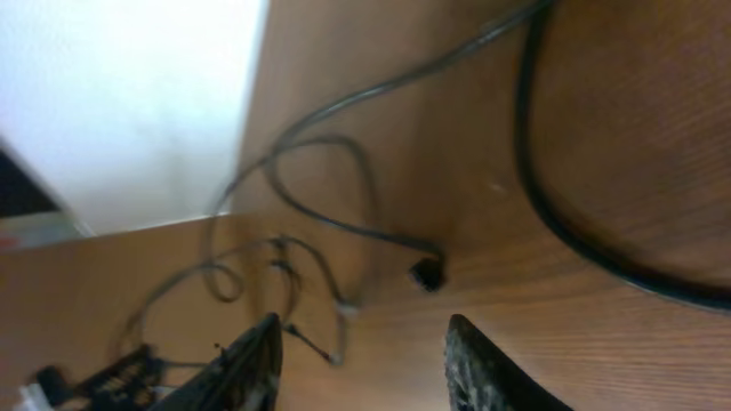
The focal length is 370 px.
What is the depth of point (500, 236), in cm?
19.3
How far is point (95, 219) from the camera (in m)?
0.930
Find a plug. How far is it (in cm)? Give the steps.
Position in the image: (428, 272)
Opposite edges: (418, 260), (443, 285)
Apparent size = sqrt((443 - 418)^2 + (285 - 260)^2) = 35 px
True size: about 2.5 cm
Depth = focal length * true size / apparent size = 370 * 2.5 / 35 = 26.4 cm
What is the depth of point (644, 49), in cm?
12.4
